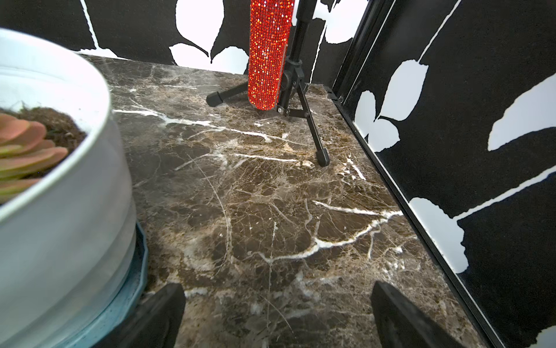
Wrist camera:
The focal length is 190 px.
Figure out whether the white ribbed pot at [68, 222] lies left or right of the hand.
Answer:
left
Break down the path from the hand to the red sequinned handle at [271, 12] into its three gripper-frame parts. Give it in inches. A rough figure will do. Count right and down and forward as positive.
Answer:
(+0, -5, +6)
6.7 inches forward along the gripper axis — would that still leave it short of the black tripod stand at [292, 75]?
Answer:
yes
